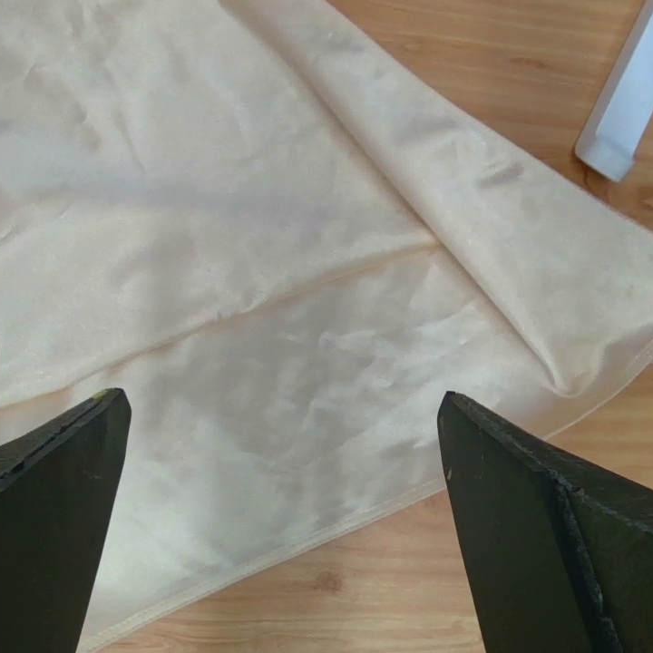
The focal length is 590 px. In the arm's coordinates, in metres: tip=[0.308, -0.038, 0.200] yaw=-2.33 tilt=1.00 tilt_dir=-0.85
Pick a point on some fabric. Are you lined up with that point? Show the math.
Fabric: at (162, 202)
Where the gripper would land, going straight down: (237, 403)
Error right in the picture: about -0.045 m
Error up in the picture: about 0.114 m
Picture right, in the arm's axes = (cos(yaw), sin(yaw)) = (cos(-2.33), sin(-2.33)) = (-0.688, -0.725)
Picture up, in the arm's axes = (-sin(yaw), cos(yaw)) = (0.725, -0.688)
Move = error right * picture right + error up * picture up = -0.045 * (-0.688, -0.725) + 0.114 * (0.725, -0.688) = (0.114, -0.046) m
Target = tip + move = (0.308, -0.038) + (0.114, -0.046) = (0.422, -0.084) m
Distance to move = sqrt(0.114^2 + (-0.046)^2) = 0.123 m
Lined up (within 0.02 m)? 0.123 >= 0.02, so no
